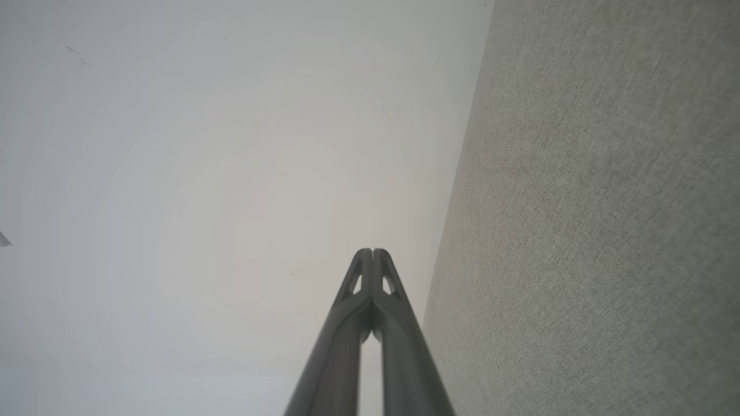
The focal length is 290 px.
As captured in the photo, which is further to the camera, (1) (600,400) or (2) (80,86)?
(2) (80,86)

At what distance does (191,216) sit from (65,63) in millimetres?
310

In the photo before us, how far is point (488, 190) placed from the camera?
10.90 inches

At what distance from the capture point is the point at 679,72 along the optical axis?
0.348 ft

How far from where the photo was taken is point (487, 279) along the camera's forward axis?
275mm

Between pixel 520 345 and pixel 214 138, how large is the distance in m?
0.54

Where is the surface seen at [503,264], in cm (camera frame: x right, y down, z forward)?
(11.4, 4.8, 24.2)

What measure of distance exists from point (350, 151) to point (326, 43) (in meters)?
0.18

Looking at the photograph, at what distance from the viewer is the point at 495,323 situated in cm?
25.6

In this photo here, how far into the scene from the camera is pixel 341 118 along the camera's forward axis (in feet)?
1.65

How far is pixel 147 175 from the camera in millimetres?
513

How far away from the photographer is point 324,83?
476mm

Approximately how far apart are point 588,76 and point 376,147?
39.2 centimetres

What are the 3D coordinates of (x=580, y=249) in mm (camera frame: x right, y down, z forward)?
(119, 23, 159)

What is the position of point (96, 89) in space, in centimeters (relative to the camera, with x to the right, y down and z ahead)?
(-44.7, -19.5, 44.4)

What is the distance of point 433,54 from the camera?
472mm

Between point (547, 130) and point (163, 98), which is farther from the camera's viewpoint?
point (163, 98)

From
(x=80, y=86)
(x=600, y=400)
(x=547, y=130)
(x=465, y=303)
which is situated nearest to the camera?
(x=600, y=400)

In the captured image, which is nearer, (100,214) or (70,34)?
(70,34)

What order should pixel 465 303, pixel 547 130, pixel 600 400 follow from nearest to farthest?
pixel 600 400
pixel 547 130
pixel 465 303

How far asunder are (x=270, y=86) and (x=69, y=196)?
0.45 meters

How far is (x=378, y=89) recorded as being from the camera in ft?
1.60

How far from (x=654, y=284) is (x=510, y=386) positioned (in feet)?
0.53
